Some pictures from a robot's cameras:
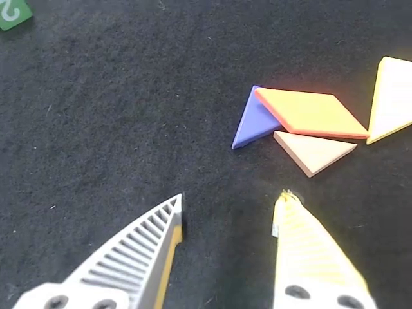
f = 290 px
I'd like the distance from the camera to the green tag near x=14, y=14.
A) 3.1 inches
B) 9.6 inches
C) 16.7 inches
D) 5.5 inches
B
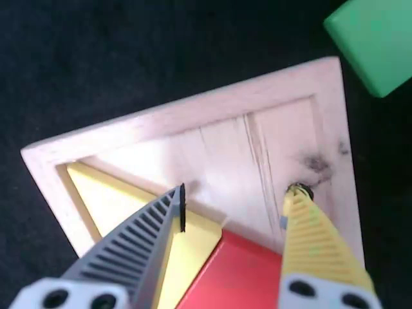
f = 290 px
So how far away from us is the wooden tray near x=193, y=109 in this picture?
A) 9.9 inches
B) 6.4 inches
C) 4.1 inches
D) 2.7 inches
C
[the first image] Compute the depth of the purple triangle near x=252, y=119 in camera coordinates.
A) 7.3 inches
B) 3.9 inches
A
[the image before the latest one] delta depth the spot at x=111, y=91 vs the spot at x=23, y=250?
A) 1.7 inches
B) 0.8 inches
A
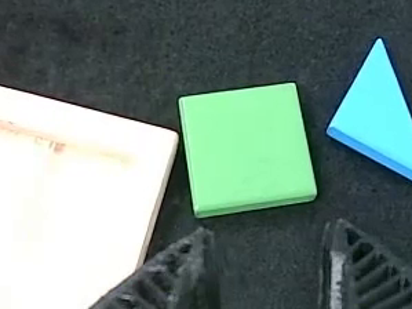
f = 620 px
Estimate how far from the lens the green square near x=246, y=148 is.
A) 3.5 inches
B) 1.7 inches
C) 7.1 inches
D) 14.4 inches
C
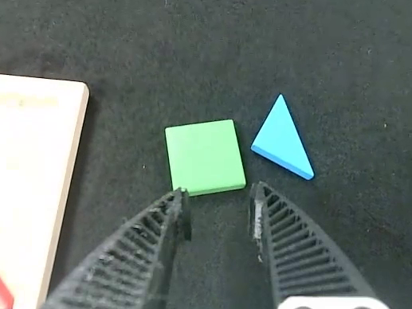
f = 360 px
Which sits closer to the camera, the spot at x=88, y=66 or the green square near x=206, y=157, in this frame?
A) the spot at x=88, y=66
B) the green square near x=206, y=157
B
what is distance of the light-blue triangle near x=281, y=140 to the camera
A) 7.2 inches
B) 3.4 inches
A
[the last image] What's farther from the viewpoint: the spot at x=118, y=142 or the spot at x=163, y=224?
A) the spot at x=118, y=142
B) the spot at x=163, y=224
A
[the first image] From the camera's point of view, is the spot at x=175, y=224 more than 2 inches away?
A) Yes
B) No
A
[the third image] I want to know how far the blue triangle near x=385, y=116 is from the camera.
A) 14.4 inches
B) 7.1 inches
B
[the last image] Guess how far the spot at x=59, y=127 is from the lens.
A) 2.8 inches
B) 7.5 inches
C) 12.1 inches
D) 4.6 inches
B
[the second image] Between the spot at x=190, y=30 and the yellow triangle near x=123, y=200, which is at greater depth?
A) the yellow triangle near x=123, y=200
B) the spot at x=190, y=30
A
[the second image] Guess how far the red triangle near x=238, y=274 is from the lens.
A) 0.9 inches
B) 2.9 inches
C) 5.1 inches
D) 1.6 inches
C
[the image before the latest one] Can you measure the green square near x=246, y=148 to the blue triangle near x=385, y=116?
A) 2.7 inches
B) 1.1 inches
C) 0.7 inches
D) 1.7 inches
D
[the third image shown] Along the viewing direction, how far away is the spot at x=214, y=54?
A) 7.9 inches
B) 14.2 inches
A
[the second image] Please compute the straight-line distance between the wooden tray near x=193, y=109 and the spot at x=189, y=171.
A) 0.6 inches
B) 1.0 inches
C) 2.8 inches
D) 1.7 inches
B
